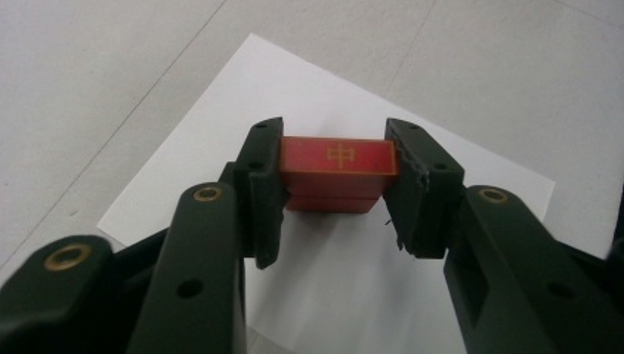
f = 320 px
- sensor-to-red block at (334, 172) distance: 0.096 m.
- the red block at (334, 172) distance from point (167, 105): 0.086 m.
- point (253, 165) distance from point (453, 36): 0.131 m.
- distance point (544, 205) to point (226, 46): 0.155 m.
